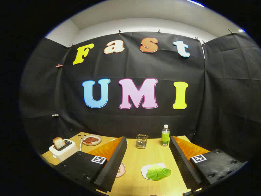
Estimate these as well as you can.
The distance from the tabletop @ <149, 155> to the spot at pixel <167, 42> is 124 cm.
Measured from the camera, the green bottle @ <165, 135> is 55 cm away.
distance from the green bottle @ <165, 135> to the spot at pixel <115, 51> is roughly 103 cm
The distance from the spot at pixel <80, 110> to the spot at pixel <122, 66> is 72 cm.
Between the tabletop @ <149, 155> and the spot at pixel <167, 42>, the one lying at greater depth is the spot at pixel <167, 42>.
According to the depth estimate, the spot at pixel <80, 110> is 92 cm from the camera.
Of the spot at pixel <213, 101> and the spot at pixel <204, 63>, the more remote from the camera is the spot at pixel <204, 63>.
